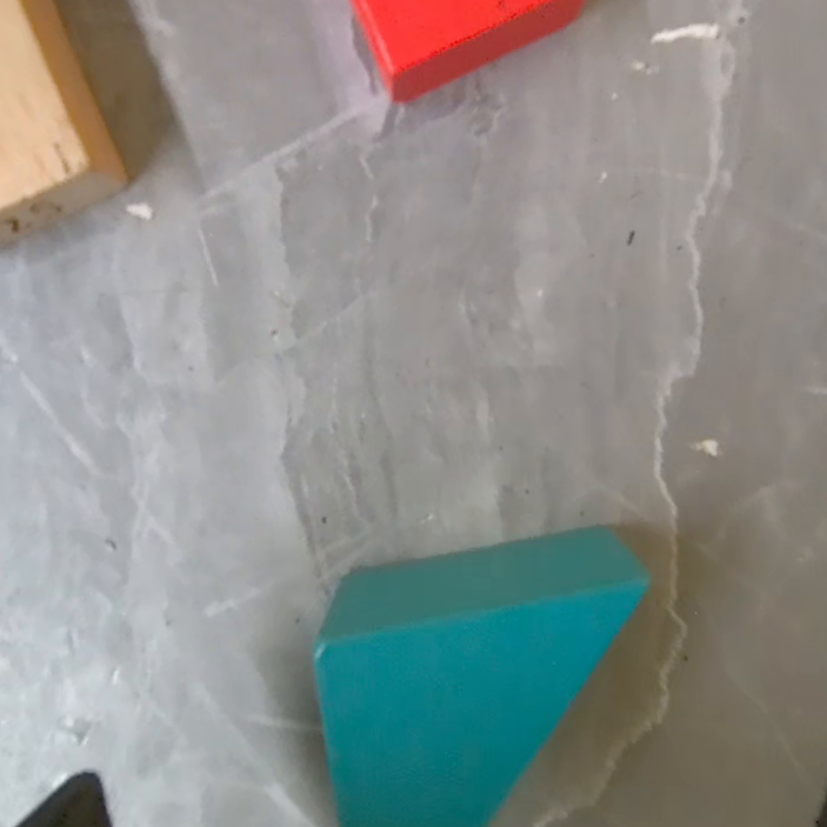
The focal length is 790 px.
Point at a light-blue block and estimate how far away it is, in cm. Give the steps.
Location: (460, 647)
Edge pixels: (318, 644), (517, 779)
Size in pixels = √((517 - 318)² + (779 - 644)²) = 240 px
True size ≈ 3.2 cm
Distance from the camera = focal length × true size / size in pixels = 790 × 3.2 / 240 = 10.5 cm
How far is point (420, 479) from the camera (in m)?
0.12
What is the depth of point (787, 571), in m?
0.13
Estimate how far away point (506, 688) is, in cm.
10.5
